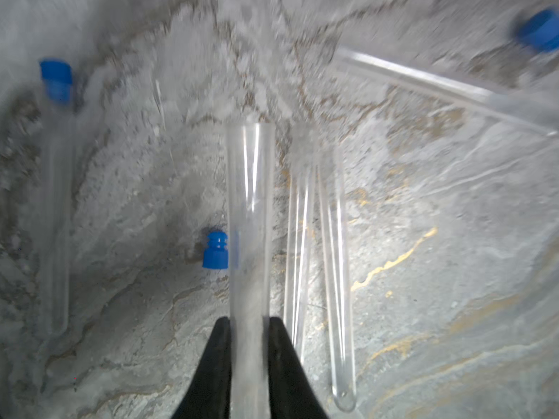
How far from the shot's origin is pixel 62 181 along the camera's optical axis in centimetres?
14.1

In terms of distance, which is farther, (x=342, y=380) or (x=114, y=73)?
(x=342, y=380)

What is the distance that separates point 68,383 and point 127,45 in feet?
0.701

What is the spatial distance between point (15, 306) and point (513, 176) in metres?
0.331

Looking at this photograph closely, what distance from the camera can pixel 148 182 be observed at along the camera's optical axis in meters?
0.146

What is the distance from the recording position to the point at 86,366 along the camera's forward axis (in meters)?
0.150

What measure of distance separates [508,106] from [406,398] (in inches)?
7.20

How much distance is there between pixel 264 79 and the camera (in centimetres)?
14.8

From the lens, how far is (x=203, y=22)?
143mm

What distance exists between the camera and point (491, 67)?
15.8 centimetres

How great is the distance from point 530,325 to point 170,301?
22.8 cm

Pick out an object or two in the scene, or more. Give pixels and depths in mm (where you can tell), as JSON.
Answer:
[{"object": "clear test tube", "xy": [248, 219]}, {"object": "loose blue stopper", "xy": [215, 251], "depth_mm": 144}]

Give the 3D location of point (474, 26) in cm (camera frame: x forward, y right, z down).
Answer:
(15.6, 11.8, -10.6)

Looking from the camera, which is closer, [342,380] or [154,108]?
[154,108]

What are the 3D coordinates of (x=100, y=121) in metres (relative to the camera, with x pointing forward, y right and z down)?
(0.141, -0.117, -0.054)

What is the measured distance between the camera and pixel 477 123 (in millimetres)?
160

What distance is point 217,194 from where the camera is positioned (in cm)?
15.0
